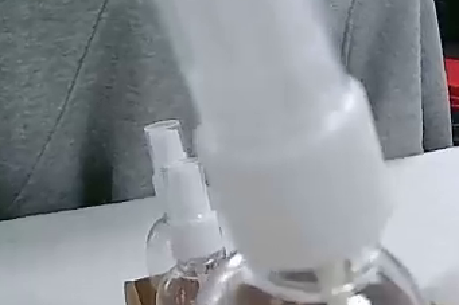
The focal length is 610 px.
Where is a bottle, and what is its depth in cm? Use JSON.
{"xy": [194, 234], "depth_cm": 26.9}
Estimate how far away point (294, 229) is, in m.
0.087
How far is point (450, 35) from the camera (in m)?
2.149
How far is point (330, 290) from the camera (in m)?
0.092
